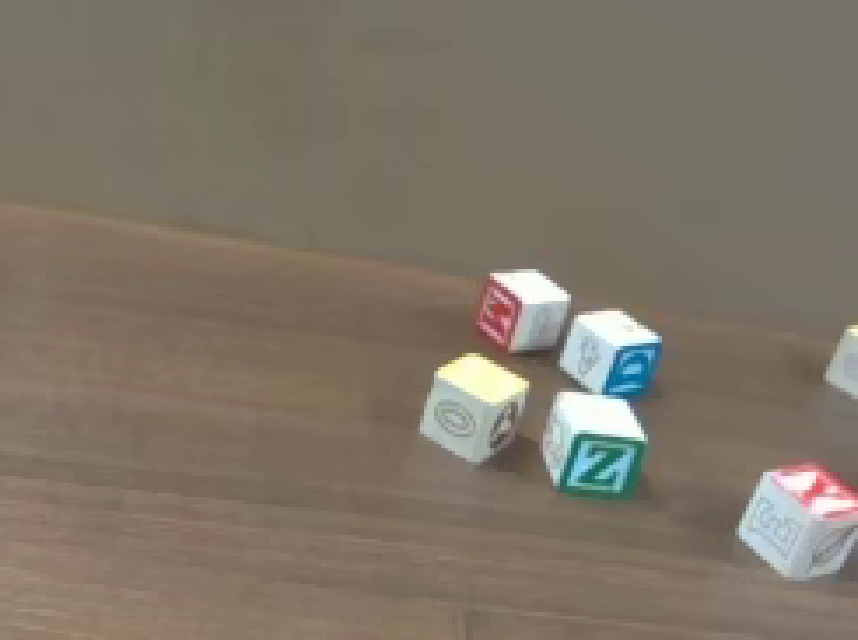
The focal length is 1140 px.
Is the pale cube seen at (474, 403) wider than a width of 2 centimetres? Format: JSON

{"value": true}

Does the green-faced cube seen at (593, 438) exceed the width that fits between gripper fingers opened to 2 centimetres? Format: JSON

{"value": true}

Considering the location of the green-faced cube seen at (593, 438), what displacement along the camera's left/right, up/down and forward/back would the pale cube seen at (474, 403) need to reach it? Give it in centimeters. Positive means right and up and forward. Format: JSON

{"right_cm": 4.5, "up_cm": -1.4, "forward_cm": -1.3}

